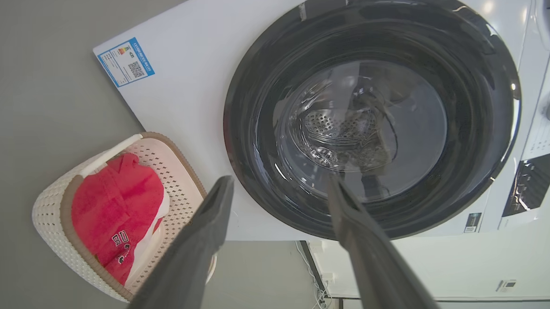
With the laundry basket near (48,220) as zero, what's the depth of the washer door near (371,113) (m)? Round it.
Approximately 0.14 m
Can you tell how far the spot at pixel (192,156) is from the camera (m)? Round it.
Approximately 0.54 m
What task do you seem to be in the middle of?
Doing laundry
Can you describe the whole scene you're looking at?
A white front-loading washing machine with a large, dark-rimmed round door fills much of the view, with a blue and white sticker near one corner. Beside it on the grey floor is a pale basket with a brown rim holding something red made of cloth. Two grey gripper fingers reach in from the bottom edge of the view.
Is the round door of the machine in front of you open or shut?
Shut
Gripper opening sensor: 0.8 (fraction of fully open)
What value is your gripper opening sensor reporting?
My gripper opening sensor reads 0.8 of fully open.
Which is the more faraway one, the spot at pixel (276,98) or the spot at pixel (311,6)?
The spot at pixel (276,98)
